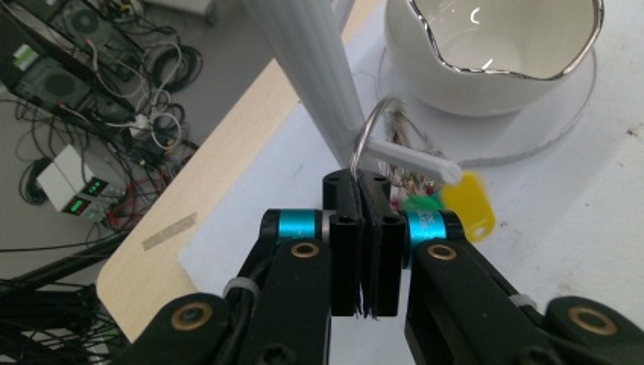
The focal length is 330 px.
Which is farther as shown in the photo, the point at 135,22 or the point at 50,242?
the point at 135,22

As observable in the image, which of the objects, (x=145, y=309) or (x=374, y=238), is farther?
(x=145, y=309)

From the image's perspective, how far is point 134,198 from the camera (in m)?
1.220

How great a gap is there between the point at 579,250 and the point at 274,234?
23.7cm

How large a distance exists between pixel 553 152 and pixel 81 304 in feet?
3.898

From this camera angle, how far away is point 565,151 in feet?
0.813

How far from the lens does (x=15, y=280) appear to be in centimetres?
86.7

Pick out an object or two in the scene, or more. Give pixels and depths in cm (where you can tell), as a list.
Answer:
- metal key ring (363,143)
- short peg (413,158): 11.5 cm
- yellow tag (467,206)

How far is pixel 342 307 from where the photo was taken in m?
0.083

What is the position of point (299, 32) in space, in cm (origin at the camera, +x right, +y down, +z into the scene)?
(-0.5, -3.6, 8.0)

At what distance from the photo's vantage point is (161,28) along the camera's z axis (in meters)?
1.472

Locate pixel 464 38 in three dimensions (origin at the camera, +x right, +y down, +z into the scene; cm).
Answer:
(11.8, -11.9, 27.2)

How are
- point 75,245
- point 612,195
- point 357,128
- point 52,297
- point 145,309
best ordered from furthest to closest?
point 75,245 > point 52,297 > point 145,309 > point 612,195 > point 357,128

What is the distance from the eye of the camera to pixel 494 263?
237mm

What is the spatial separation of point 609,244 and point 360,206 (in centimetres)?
22.8

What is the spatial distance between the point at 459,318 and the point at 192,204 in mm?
337

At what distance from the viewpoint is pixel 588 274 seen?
0.718 feet

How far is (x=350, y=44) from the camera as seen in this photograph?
335 mm
